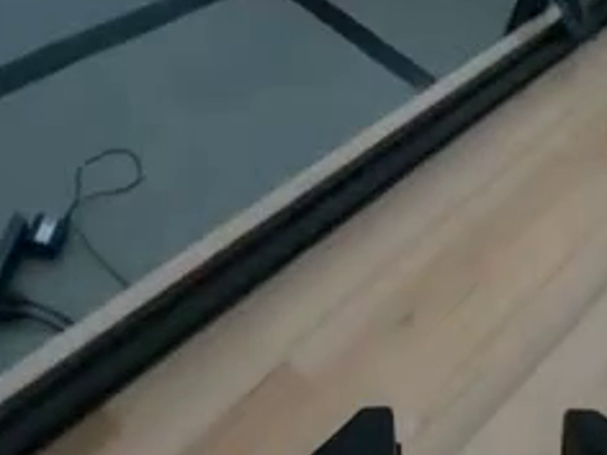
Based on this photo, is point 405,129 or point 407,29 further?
point 407,29

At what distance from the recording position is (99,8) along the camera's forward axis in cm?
194.5

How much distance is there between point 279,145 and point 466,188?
4.144 ft

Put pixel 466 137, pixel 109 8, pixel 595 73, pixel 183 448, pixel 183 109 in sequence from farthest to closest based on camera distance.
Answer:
pixel 109 8 → pixel 183 109 → pixel 595 73 → pixel 466 137 → pixel 183 448

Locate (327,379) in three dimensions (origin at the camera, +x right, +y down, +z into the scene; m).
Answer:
(0.012, 0.074, 0.401)

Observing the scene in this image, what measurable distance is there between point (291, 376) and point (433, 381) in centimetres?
7.0

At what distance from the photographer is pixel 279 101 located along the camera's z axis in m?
1.825

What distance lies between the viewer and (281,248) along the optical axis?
44.3 cm

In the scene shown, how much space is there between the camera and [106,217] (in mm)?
1576

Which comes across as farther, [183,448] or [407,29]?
[407,29]

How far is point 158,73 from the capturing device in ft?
6.032

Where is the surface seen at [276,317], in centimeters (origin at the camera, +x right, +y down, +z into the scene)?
(-1.2, 4.6, 42.2)

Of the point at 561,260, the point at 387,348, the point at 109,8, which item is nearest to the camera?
the point at 387,348

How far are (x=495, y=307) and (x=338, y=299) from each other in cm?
8.6

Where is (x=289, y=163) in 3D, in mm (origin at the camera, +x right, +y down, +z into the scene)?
(-22, -126, 1717)

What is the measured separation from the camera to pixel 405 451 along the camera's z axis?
0.379 m

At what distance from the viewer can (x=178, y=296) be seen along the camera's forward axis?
41.2 centimetres

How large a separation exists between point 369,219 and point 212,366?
129mm

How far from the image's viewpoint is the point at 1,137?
167.1 cm

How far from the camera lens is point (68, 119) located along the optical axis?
172.3cm

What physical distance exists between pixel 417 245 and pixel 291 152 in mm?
1283

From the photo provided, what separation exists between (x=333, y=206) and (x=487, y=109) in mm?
145

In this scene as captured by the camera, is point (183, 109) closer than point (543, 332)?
No
